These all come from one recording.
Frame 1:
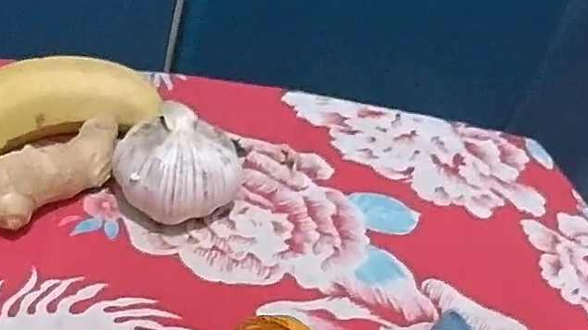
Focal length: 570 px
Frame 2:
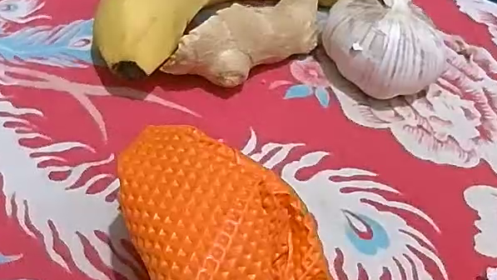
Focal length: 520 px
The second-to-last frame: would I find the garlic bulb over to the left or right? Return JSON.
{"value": "left"}

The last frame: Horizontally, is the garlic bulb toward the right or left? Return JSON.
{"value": "right"}

